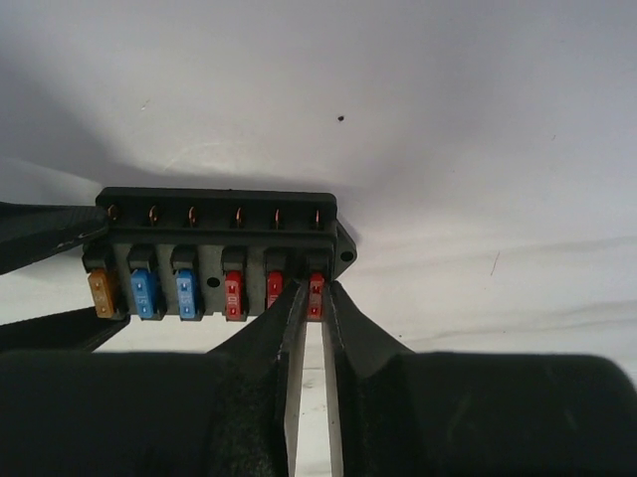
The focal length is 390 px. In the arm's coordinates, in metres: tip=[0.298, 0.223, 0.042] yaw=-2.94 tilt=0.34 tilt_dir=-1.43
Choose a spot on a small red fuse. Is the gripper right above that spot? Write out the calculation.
Small red fuse: pixel (233, 277)
Spot straight below the gripper: (307, 247)
Error right in the image: about -0.026 m
Error up in the image: about 0.008 m (as if seen from straight overhead; perspective puts the point's pixel below the landing spot)
Image right, in the arm's axes = (cos(yaw), sin(yaw)) = (cos(-2.94), sin(-2.94)) = (-0.980, -0.200)
Image up, in the arm's axes = (-sin(yaw), cos(yaw)) = (0.200, -0.980)
Move = error right * image right + error up * image up = -0.026 * (-0.980, -0.200) + 0.008 * (0.200, -0.980) = (0.027, -0.003) m
Target = tip + move = (0.298, 0.223) + (0.027, -0.003) = (0.325, 0.220) m
Distance to move = sqrt(0.027^2 + (-0.003)^2) = 0.027 m
Lined up (within 0.02 m)? 0.027 >= 0.02, so no
